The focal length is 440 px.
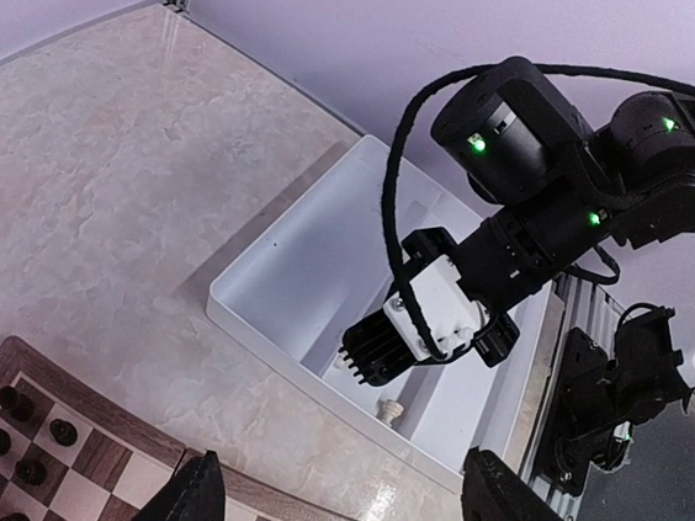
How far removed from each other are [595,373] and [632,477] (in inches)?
6.66

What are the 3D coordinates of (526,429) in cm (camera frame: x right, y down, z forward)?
(17.7, 16.5, 38.2)

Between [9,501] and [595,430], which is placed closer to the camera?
[9,501]

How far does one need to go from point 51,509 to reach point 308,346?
226 millimetres

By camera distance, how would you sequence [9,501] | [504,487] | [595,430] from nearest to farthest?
1. [504,487]
2. [9,501]
3. [595,430]

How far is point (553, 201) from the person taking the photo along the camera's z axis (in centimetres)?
22.7

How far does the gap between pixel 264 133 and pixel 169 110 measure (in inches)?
4.23

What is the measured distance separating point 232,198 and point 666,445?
24.78 inches

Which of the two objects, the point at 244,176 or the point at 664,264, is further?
the point at 664,264

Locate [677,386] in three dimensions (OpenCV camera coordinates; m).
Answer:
(0.288, 0.109, 0.293)

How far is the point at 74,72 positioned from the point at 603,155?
0.51 meters

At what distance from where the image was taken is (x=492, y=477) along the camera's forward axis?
0.08 meters

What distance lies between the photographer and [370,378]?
218mm

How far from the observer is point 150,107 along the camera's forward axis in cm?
41.0

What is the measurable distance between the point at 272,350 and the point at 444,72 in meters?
0.39

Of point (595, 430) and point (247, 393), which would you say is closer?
point (247, 393)

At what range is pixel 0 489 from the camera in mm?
176

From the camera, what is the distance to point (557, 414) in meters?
0.40

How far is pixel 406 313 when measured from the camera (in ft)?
0.70

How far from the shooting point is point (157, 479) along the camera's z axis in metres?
0.22

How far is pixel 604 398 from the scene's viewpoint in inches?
14.25

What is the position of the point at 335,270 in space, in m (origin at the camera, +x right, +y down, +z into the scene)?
(-0.010, 0.009, 0.390)

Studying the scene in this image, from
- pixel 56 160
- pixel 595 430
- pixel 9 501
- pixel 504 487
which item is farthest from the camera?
pixel 595 430
